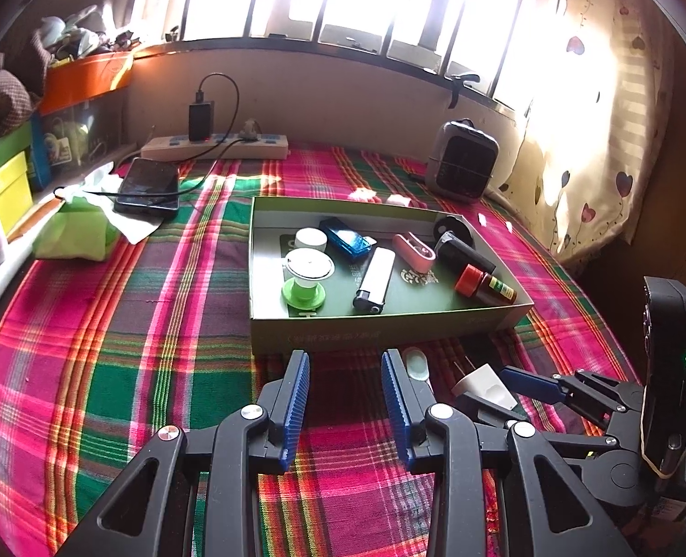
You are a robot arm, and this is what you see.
(1) How far is the green-footed spool located at (305, 277) from where the picture was taken in cm?
Solution: Roughly 18.0 cm from the viewpoint.
(2) Guess how far the white cap located at (311, 239) is from the lens. [cm]
Solution: It's roughly 23.6 cm from the lens.
(3) Tell me the distance between the camera and the surface at (400, 280). [cm]
Solution: 25.3 cm, roughly.
(4) What's the depth to the silver lighter located at (377, 280) in cm?
Solution: 22.6 cm.
